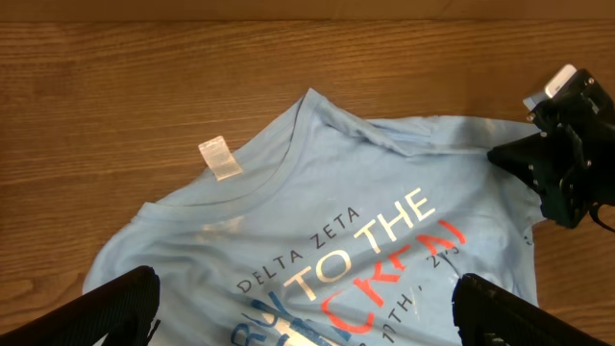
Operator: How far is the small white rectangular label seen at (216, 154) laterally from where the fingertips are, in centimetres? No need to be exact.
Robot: left: 9 centimeters
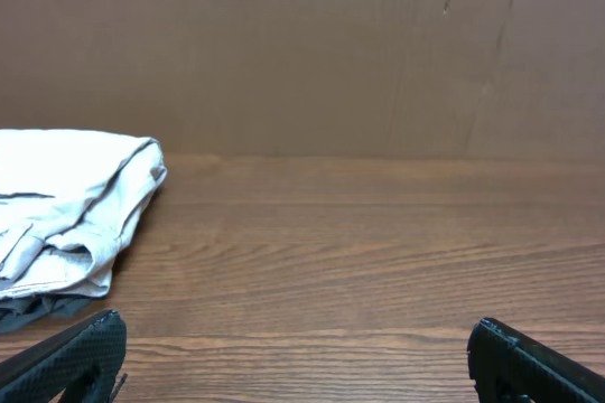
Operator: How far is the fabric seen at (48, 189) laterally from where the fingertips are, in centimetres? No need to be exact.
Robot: left: 25 centimeters
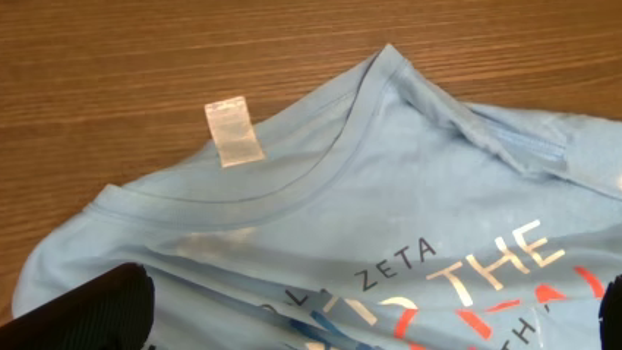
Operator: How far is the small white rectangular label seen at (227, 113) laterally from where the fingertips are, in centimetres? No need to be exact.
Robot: left: 10 centimeters
